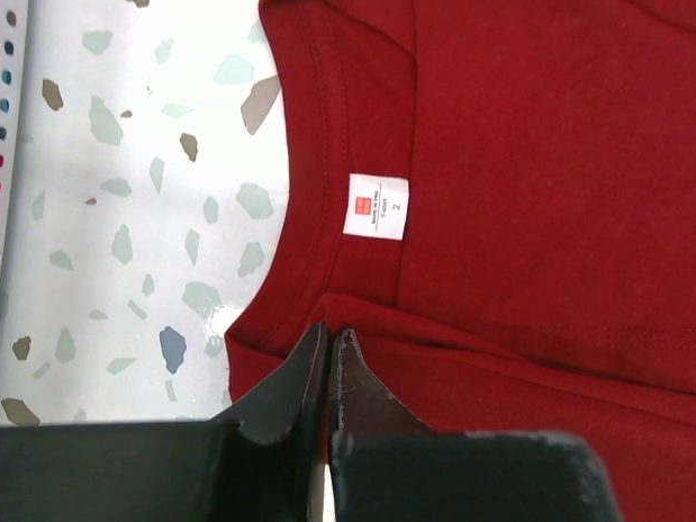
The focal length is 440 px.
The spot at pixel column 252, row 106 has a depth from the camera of 7.3 inches.
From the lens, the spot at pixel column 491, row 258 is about 7.1 inches away.
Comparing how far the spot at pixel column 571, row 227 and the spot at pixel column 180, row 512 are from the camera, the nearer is the spot at pixel column 180, row 512.
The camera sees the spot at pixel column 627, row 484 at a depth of 7.0 inches.
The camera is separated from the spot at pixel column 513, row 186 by 6.9 inches.
